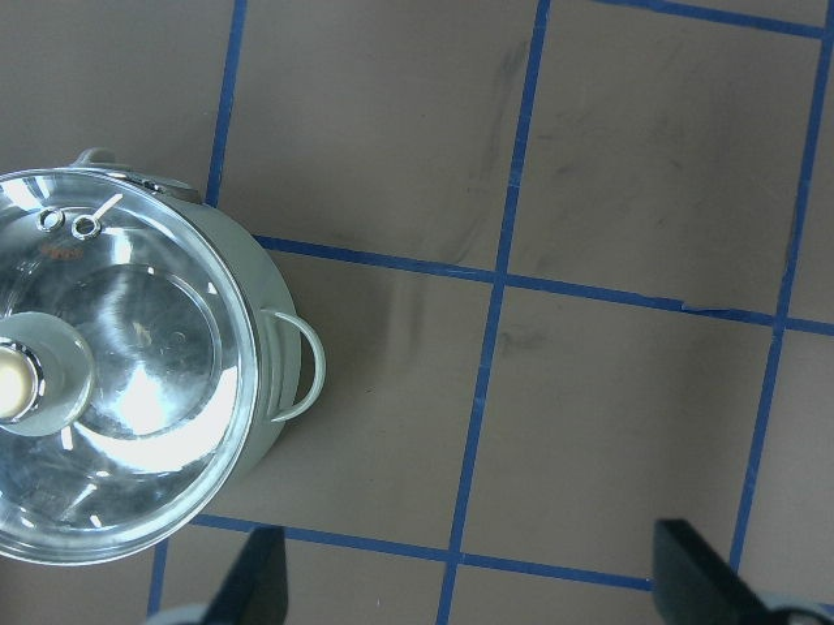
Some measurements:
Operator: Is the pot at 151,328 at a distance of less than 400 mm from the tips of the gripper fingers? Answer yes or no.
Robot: Yes.
